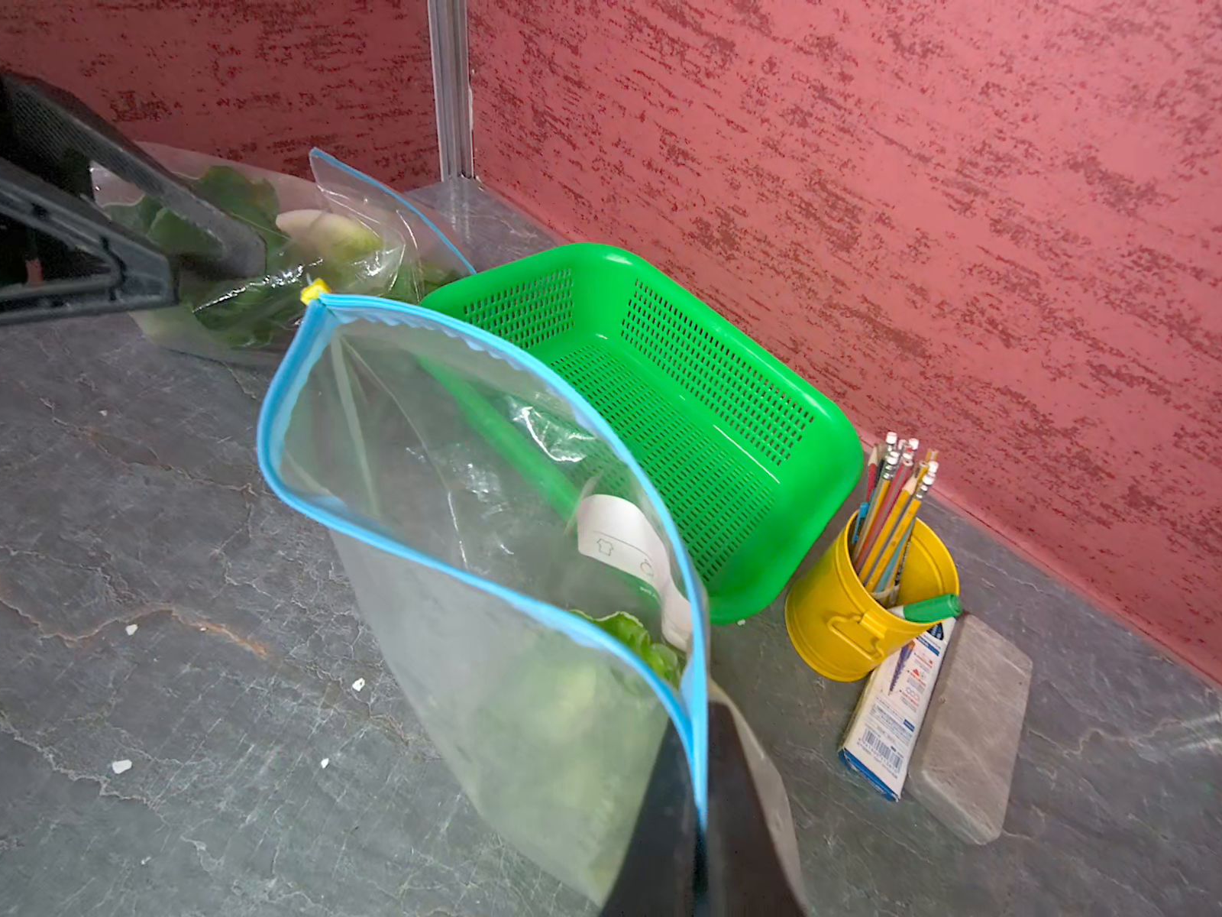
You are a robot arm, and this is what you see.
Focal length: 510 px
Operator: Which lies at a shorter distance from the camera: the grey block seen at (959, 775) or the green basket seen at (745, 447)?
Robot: That's the grey block.
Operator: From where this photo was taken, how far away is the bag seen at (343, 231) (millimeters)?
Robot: 400 millimeters.
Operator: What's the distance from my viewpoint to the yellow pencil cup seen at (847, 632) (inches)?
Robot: Around 15.3 inches.
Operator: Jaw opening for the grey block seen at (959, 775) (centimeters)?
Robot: 7.9 centimeters
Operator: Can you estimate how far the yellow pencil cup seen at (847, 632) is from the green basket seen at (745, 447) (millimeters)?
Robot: Best guess: 223 millimeters.
